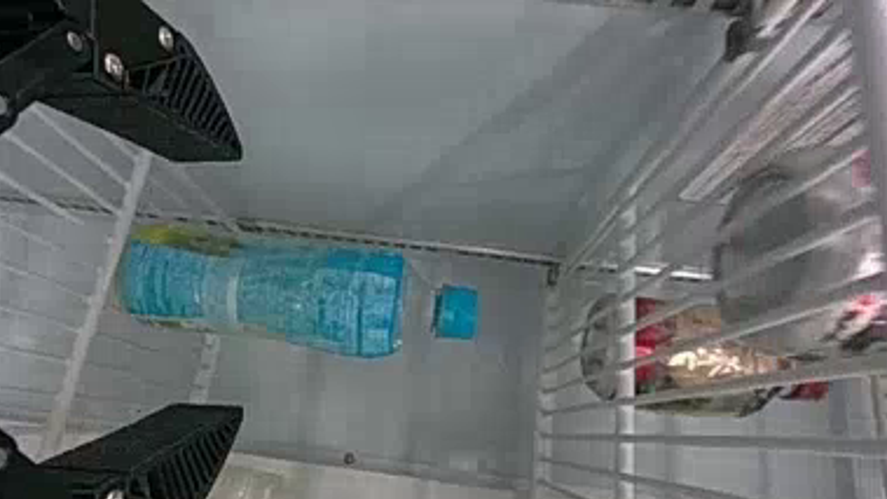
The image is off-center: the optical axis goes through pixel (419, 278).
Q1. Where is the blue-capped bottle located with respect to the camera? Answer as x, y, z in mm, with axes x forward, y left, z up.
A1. 274, 55, -9

